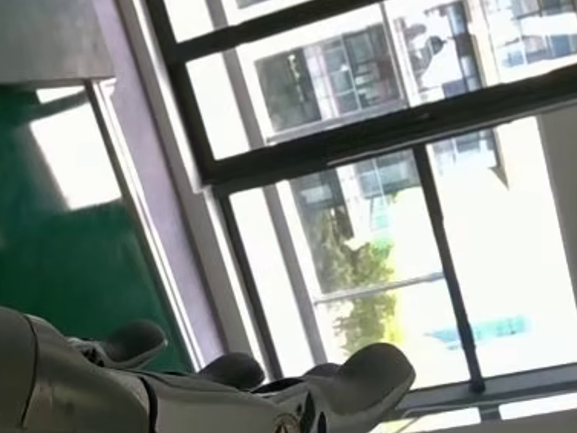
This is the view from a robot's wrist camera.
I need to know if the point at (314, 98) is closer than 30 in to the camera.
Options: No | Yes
No
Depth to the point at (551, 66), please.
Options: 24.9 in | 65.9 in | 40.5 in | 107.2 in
65.9 in
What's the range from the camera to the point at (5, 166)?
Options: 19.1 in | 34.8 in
19.1 in
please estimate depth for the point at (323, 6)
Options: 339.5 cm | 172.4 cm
172.4 cm
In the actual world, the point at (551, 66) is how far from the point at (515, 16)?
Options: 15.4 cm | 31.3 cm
15.4 cm
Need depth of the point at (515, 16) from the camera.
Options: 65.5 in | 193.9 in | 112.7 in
65.5 in
